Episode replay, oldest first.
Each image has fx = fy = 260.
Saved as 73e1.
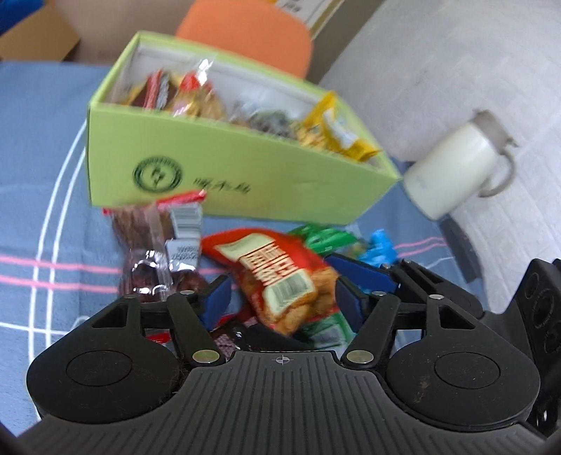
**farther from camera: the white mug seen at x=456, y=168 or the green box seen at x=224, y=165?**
the white mug

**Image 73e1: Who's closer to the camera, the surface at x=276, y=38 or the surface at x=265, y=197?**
the surface at x=265, y=197

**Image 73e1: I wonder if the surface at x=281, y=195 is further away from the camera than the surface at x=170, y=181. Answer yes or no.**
yes

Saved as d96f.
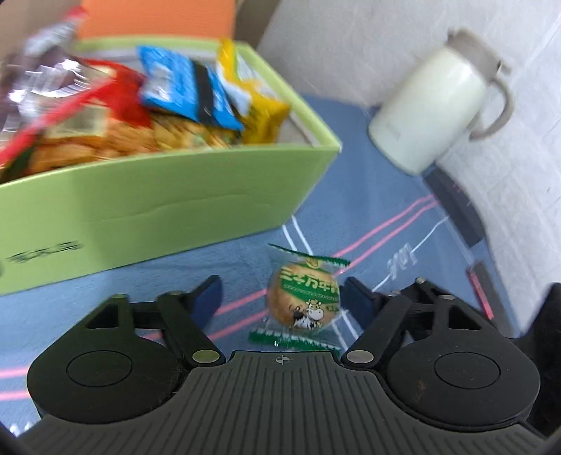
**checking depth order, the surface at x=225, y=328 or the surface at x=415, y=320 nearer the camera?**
the surface at x=415, y=320

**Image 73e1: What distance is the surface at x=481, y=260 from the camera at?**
47.1 centimeters

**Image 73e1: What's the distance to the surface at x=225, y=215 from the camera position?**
22.5 centimeters

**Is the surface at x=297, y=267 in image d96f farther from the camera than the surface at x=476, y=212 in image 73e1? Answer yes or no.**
no

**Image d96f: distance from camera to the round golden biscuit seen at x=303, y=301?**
15.8 centimeters

